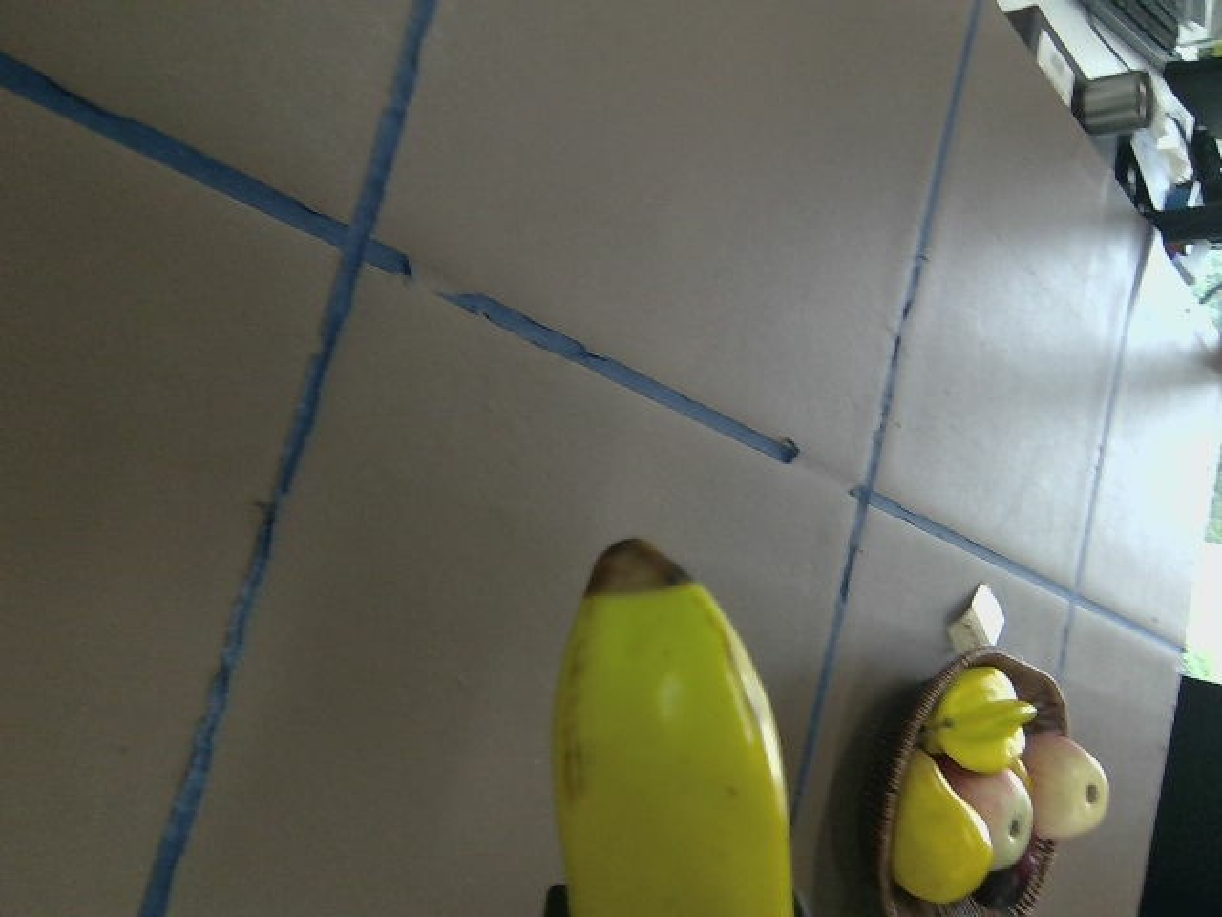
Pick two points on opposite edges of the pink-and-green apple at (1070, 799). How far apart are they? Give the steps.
Real size ≈ 7.8 cm
Endpoints: (1060, 735), (1076, 835)
Size in pixels = √((1076 − 1060)² + (835 − 735)²) = 101 px
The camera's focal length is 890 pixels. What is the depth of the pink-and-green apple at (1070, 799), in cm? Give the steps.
Distance = focal length × real size ÷ size in pixels = 890 × 7.8 ÷ 101 = 68.7 cm
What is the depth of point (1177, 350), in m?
1.04
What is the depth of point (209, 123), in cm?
31.4
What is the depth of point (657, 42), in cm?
45.2
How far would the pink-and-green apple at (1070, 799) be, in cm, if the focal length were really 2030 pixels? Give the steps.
Distance = focal length × real size ÷ size in pixels = 2030 × 7.8 ÷ 101 = 156.8 cm
